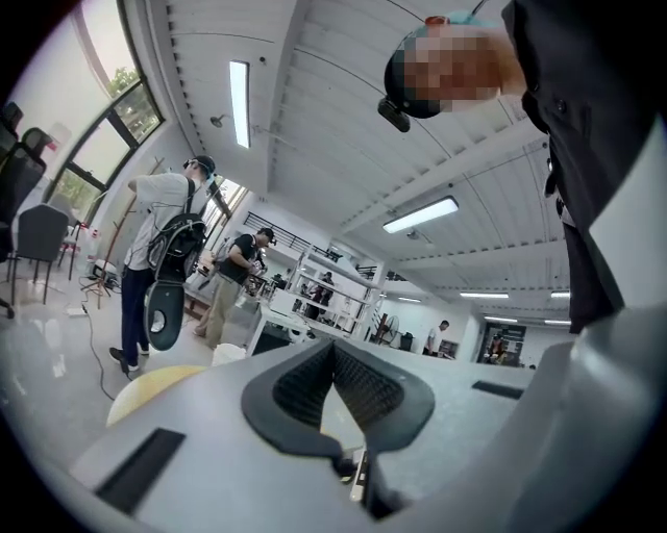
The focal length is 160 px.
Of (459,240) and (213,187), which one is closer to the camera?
(459,240)

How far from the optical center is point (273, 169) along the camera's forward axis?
8.562 ft

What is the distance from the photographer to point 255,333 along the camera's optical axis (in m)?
1.561

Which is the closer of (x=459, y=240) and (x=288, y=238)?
(x=459, y=240)

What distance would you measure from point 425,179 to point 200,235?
227.1cm

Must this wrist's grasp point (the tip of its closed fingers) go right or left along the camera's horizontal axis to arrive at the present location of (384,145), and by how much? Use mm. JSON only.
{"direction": "right", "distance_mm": 592}

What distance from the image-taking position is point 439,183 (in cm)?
146.4

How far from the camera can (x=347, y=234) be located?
151.91 inches

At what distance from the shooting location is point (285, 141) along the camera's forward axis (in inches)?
69.68

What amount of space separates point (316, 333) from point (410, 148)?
133.53 inches

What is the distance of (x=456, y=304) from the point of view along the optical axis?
4.282 m

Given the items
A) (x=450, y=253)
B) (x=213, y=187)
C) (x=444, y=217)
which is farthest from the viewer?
(x=213, y=187)

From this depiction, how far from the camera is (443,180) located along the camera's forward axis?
1.399 m

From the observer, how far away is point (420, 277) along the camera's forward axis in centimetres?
437.0

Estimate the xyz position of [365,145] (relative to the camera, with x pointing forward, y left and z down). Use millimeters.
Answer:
(1614, -400, -1429)

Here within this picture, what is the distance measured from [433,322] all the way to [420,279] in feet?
5.080

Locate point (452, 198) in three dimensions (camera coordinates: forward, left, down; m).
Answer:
(1.402, -1.318, -0.716)

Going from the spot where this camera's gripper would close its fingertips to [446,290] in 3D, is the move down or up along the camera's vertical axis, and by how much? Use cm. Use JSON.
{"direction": "down", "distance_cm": 79.4}

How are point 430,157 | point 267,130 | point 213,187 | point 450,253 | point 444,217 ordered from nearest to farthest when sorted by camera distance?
1. point 430,157
2. point 267,130
3. point 444,217
4. point 450,253
5. point 213,187

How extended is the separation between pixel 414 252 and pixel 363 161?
2.587 meters

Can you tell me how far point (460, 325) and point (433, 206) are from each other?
4.529 m

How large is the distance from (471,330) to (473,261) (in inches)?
118.16

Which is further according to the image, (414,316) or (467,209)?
(414,316)

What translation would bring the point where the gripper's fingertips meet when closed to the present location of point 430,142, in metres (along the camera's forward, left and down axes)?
(1.128, -1.021, -1.324)

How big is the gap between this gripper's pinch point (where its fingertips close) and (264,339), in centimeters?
201.0

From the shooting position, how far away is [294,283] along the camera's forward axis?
2.702m

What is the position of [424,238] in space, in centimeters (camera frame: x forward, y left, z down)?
(245.5, -158.4, -42.6)
